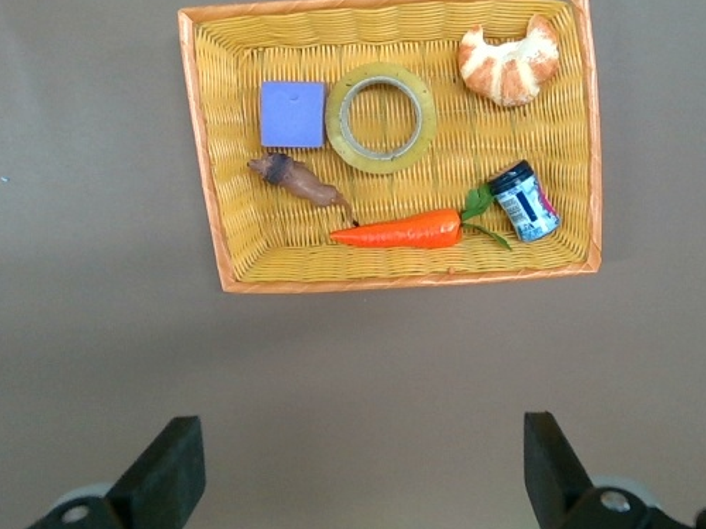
**Question:** In terms of real-world dimensions, which object is larger, the tray at pixel 271,236 or the purple cube at pixel 290,105?
**Answer:** tray

**Question:** Quick one: the tape wider than 7.4 in? Yes or no?
**Answer:** no

**Question:** For a robot that picked up the tray at pixel 271,236, which way would it carry it to reach the croissant, left or right in the frame?
**Answer:** right

**Question:** Is the tray at pixel 271,236 located up or down from the tape, as seen in the picture?
**Answer:** down

